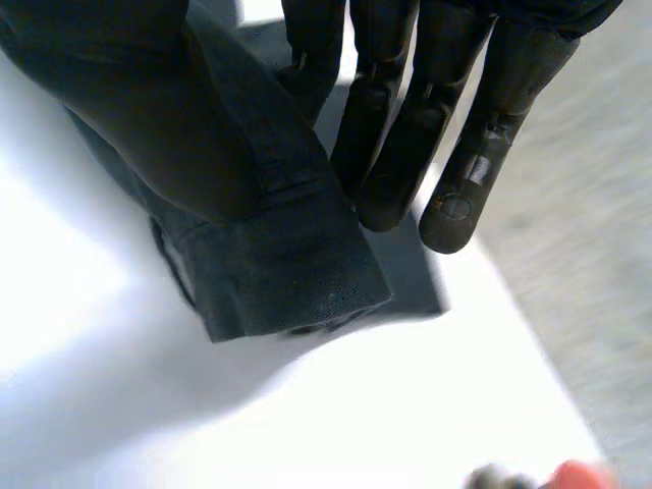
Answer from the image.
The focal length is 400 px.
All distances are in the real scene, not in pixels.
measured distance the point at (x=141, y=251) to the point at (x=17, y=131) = 10.0 centimetres
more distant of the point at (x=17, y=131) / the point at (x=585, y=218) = the point at (x=585, y=218)
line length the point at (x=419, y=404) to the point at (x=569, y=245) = 32.5 centimetres
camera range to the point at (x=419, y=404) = 36.9 centimetres
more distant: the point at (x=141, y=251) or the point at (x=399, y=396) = the point at (x=399, y=396)
